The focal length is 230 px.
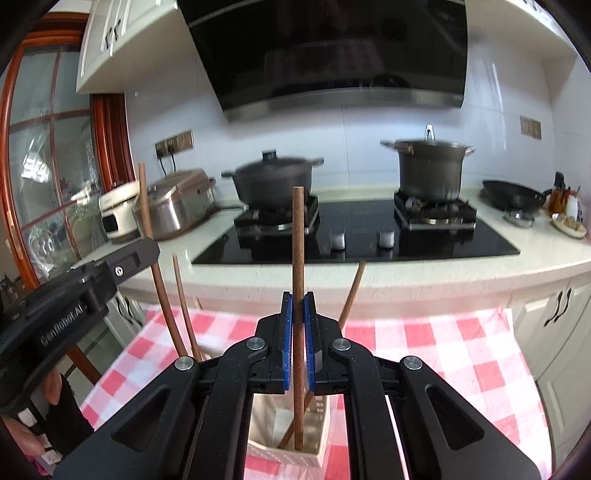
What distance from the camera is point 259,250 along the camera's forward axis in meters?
0.529

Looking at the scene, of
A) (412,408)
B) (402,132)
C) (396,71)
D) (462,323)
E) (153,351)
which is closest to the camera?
(412,408)

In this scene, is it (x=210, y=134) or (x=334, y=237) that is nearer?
(x=334, y=237)

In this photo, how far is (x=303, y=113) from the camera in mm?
779

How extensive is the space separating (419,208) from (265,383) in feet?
1.842

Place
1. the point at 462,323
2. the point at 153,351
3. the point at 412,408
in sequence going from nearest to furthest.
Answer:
the point at 412,408, the point at 462,323, the point at 153,351

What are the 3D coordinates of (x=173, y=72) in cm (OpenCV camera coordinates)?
(-60.3, -83.8, 75.3)

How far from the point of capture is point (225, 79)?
60.4cm

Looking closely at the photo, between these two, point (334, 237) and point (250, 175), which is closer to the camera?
point (334, 237)

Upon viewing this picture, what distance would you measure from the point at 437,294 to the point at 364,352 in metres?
0.343

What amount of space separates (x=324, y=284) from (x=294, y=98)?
636mm

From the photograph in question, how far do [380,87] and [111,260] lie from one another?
813mm

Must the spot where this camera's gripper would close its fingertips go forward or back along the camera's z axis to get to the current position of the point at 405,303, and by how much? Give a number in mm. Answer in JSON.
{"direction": "forward", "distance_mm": 237}

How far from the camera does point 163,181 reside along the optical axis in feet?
2.289

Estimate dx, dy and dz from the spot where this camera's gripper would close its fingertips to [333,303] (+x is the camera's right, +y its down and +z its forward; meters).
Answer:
(0.063, 0.066, 0.255)

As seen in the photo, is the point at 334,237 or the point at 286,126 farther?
the point at 286,126

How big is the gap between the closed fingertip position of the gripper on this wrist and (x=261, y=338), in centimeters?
5.0

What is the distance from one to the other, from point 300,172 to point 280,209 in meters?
0.113

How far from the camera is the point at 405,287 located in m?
0.342

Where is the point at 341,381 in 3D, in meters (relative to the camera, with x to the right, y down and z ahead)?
(0.015, 0.046, 0.065)

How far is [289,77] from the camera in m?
0.599

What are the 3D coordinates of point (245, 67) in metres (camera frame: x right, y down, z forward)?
(-0.168, -0.582, 0.570)

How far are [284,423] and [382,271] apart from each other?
0.968 feet

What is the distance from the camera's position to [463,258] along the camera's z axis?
0.372 meters

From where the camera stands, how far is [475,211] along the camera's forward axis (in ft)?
1.495

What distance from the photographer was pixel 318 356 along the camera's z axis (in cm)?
7.4

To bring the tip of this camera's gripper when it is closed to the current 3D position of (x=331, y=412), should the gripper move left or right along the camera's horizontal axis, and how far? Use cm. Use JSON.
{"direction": "right", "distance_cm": 4.7}
